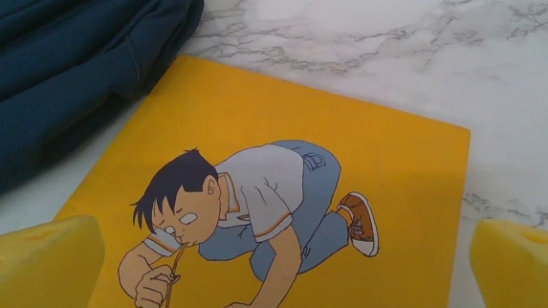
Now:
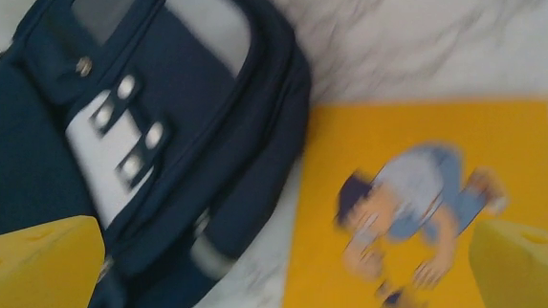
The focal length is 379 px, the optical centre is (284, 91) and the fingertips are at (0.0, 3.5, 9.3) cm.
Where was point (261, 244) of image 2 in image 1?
[17, 205]
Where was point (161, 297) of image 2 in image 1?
out of view
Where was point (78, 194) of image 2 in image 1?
out of view
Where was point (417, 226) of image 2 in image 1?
[245, 248]
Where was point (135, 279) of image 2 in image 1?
out of view
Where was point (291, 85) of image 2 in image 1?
[162, 3]
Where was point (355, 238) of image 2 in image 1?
[149, 241]
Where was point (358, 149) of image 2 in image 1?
[209, 125]
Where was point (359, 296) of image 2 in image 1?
out of view
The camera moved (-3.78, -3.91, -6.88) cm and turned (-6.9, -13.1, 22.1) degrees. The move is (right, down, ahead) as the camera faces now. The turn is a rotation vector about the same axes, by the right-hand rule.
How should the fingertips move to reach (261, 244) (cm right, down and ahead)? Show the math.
In image 1: (17, 205)
Lens distortion: small
Without the rotation = (17, 205) rotated by (6.9, 13.1, -22.1) degrees = (179, 212)
Disparity in x = 179 - 261 = -82 px
Pixels from centre = 179 - 284 = -105 px
Depth = (focal length * move right - pixels from centre * move ahead) / disparity = (379 * (-3.78) - (-105) * (-6.88)) / (-82) = (-1432.62 - 722.4) / (-82) = -2155.02 / (-82) = 26.3 cm
Right of the camera = (x - centre x) * depth / focal length = (261 - 284) * 26.3 / 379 = -1.6 cm
Down from the camera = (y - centre y) * depth / focal length = (244 - 91) * 26.3 / 379 = 10.6 cm
Offset = (right, down, depth) - fingertips = (-1.6, 10.6, 26.3) - (0.0, 3.5, 9.3) = (-1.6, 7.1, 17.0) cm
Between the fingers? no
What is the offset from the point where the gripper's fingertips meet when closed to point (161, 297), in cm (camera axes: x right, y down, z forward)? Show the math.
In image 1: out of view, so can't triangulate
Depth ≈ 23.9 cm
Right of the camera ≈ -7.9 cm
Down from the camera ≈ 13.2 cm
Offset = (right, down, depth) - fingertips = (-7.9, 13.2, 23.9) - (0.0, 3.5, 9.3) = (-7.9, 9.7, 14.6) cm
Between the fingers? no
